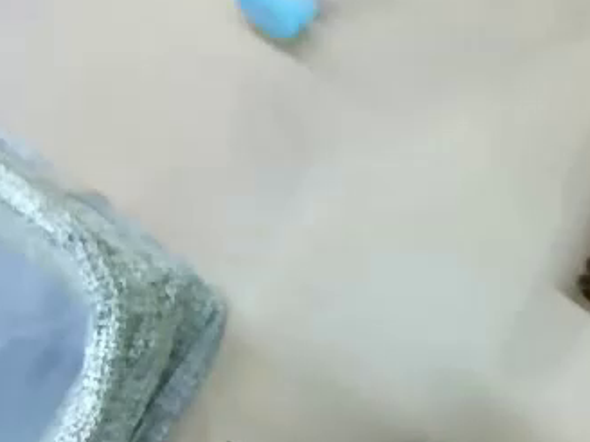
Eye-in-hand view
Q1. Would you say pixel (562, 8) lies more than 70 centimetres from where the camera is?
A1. Nope

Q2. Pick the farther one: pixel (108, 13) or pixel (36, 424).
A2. Pixel (108, 13)

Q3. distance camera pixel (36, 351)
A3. Around 24.2 centimetres

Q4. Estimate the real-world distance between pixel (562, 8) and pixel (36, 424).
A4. Around 28.7 centimetres

